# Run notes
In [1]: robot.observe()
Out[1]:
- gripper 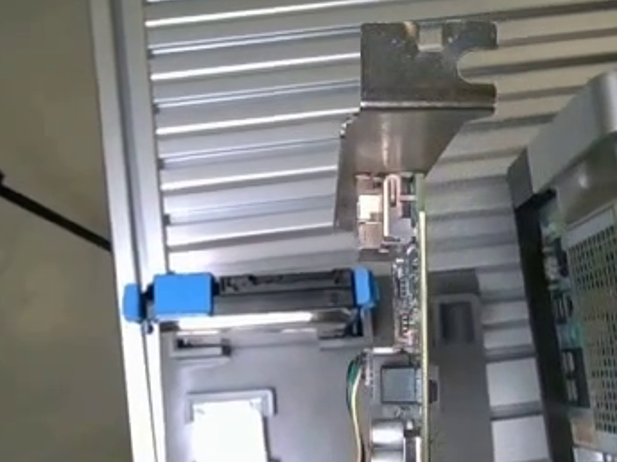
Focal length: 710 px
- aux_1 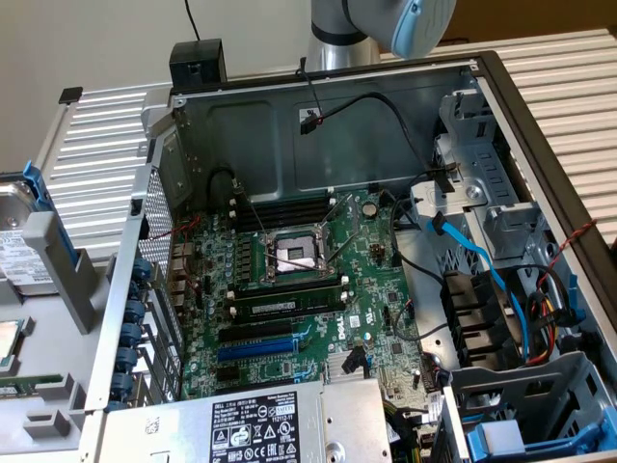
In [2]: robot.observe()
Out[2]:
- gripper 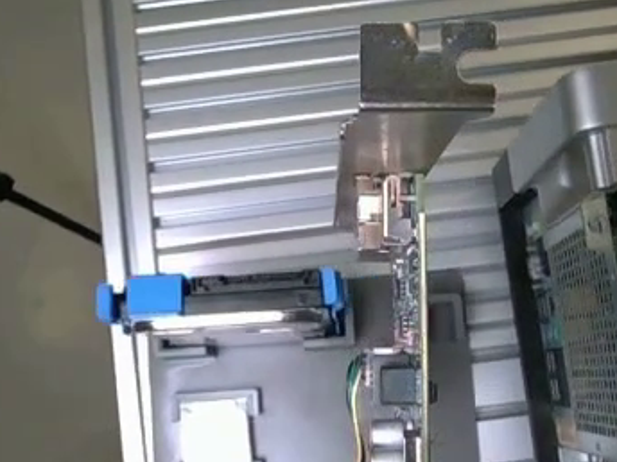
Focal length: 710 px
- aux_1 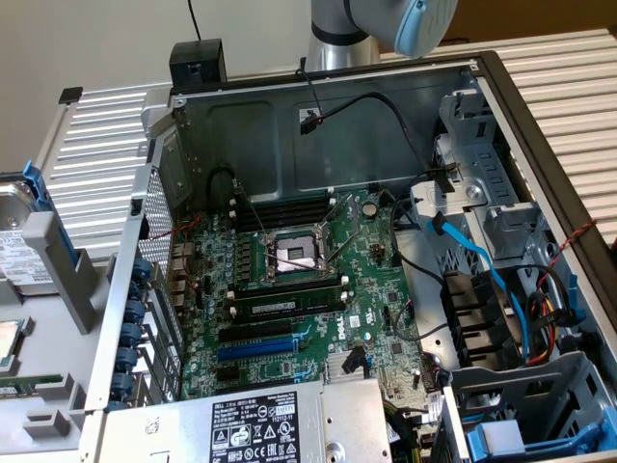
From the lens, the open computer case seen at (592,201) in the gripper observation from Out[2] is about 33.4 cm away.
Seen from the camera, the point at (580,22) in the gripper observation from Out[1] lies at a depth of 51.6 cm.
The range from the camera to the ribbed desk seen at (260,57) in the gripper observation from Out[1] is 51.9 cm.
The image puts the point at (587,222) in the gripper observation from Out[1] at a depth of 39.5 cm.
